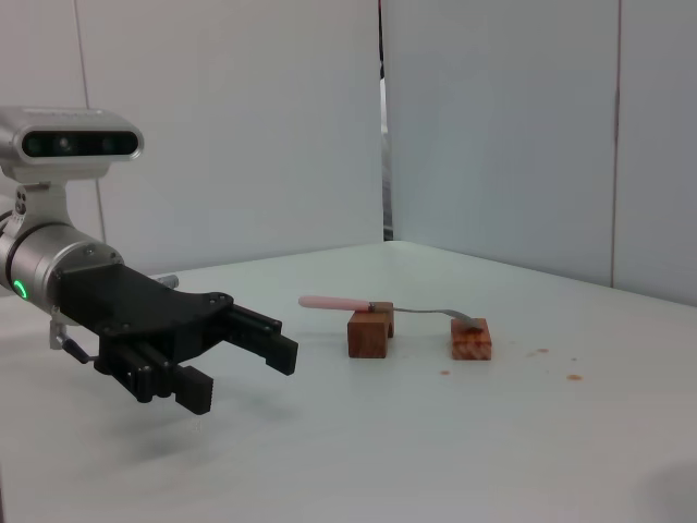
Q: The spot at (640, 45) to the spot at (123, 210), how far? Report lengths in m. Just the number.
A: 0.617
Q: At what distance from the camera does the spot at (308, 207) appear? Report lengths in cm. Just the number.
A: 95.0
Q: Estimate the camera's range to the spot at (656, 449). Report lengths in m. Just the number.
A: 0.364
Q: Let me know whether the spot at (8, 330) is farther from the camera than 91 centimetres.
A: no
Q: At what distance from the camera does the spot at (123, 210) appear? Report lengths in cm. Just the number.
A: 84.0
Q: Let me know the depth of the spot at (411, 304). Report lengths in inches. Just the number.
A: 26.4
